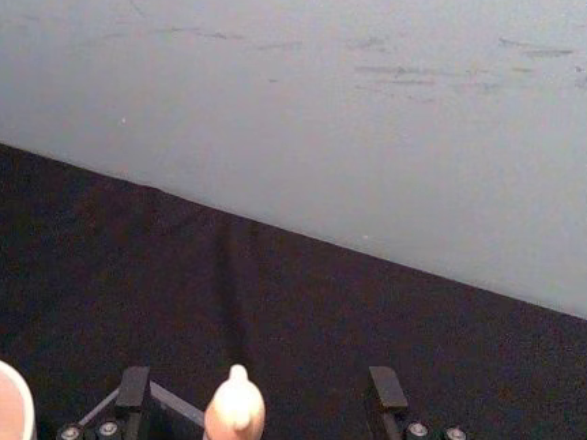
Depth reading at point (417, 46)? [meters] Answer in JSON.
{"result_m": 0.369}
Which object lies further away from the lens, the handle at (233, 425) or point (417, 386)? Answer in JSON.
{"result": "point (417, 386)"}
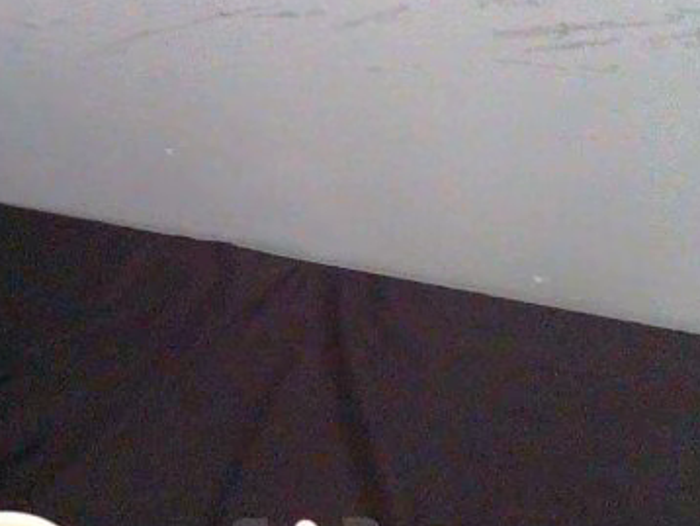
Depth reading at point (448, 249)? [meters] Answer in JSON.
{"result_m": 0.486}
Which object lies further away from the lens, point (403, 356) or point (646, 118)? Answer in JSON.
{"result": "point (403, 356)"}
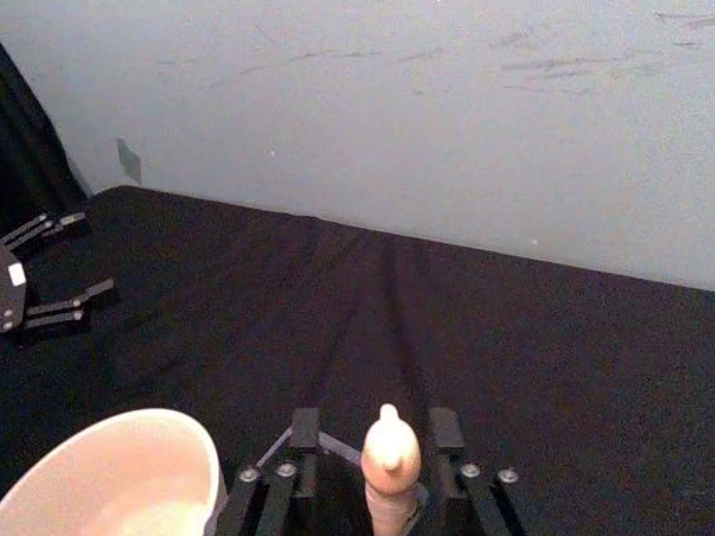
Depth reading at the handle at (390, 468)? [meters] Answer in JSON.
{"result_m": 0.140}
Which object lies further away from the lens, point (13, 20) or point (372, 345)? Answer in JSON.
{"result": "point (13, 20)"}
